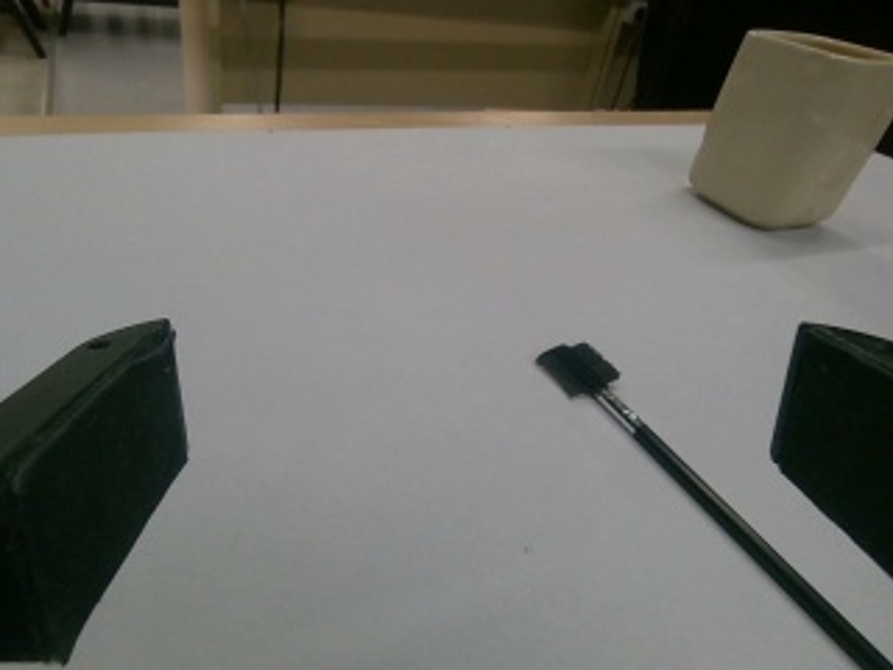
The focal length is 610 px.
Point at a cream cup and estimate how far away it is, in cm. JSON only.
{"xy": [802, 129], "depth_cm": 35.6}
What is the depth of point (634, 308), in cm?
29.6
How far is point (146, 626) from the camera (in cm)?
14.6
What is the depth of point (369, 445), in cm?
20.4
